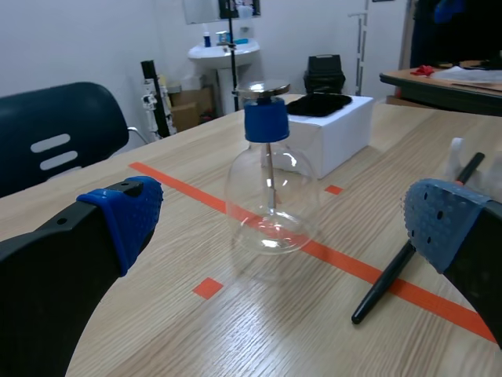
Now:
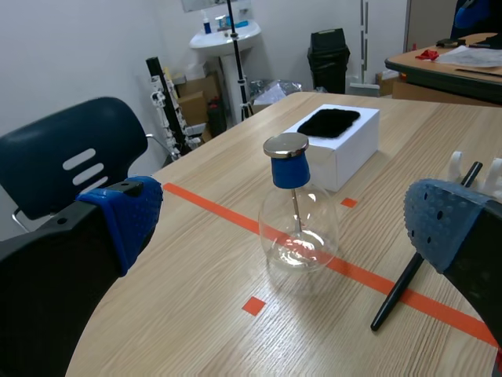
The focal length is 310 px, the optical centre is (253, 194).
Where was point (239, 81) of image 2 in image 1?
[233, 92]
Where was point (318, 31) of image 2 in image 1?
[315, 55]
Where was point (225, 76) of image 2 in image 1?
[221, 90]
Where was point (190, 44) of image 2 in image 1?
[189, 54]
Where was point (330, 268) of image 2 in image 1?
[306, 252]
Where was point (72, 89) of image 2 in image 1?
[61, 82]
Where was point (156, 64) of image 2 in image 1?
[151, 67]
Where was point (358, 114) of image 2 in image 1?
[349, 99]
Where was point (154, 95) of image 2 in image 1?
[146, 98]
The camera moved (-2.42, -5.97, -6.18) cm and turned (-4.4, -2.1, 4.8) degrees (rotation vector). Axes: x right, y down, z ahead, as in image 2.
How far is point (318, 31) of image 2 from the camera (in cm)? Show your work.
In image 1: (315, 55)
Lens distortion: small
Without the rotation = (315, 55) rotated by (4.4, 2.1, -4.8) degrees = (316, 19)
Disparity in y = 19 - 31 = -12 px
Pixels from centre = 19 - 194 = -175 px
Depth = (focal length × move down - pixels from centre × move ahead) / disparity = (310 × (-5.97) - (-175) × (-6.18)) / (-12) = (-1850.7 - 1081.5) / (-12) = -2932.2 / (-12) = 244.3 cm
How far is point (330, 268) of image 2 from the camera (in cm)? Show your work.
In image 1: (306, 252)
Lens distortion: small
Without the rotation = (306, 252) rotated by (4.4, 2.1, -4.8) degrees = (321, 223)
Disparity in y = 223 - 268 = -45 px
Pixels from centre = 223 - 194 = 29 px
Depth = (focal length × move down - pixels from centre × move ahead) / disparity = (310 × (-5.97) - 29 × (-6.18)) / (-45) = (-1850.7 - (-179.22)) / (-45) = -1671.48 / (-45) = 37.1 cm
